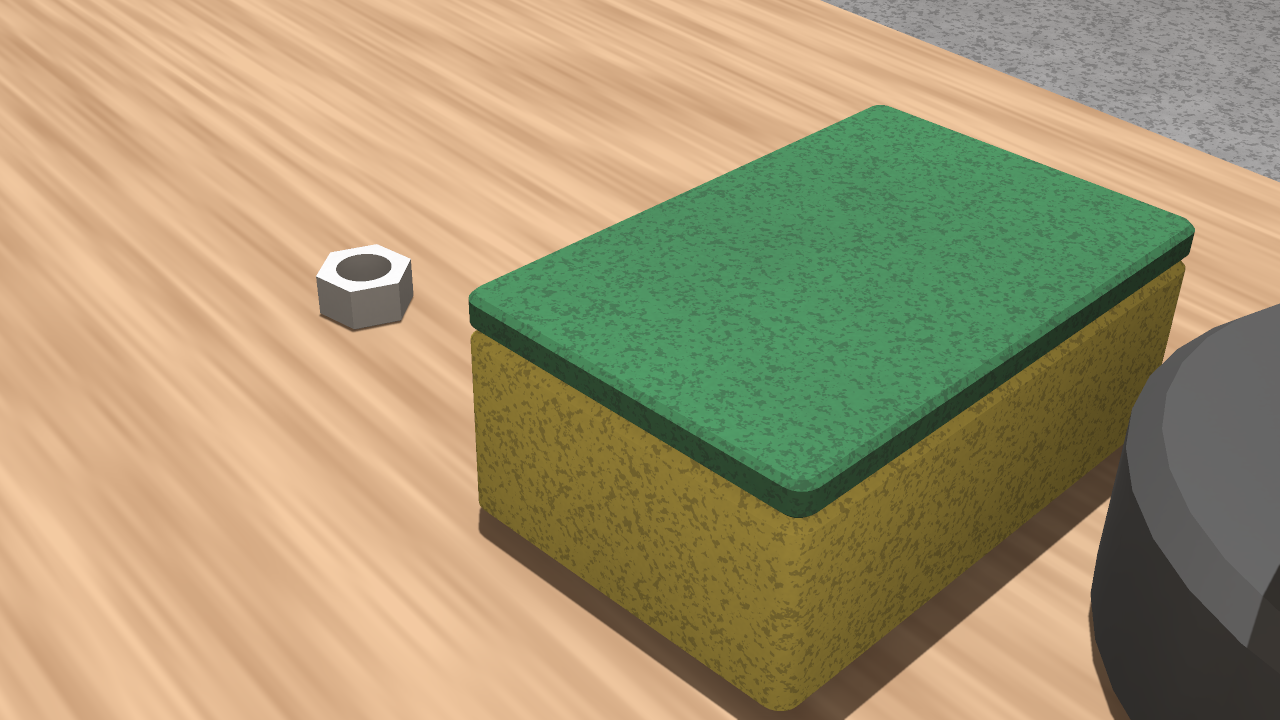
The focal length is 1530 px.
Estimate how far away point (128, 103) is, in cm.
37.3
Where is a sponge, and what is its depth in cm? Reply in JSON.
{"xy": [817, 386], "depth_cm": 20.4}
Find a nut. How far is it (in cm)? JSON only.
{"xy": [365, 286], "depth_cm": 28.6}
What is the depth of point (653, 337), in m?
0.213
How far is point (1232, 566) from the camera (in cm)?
18.4
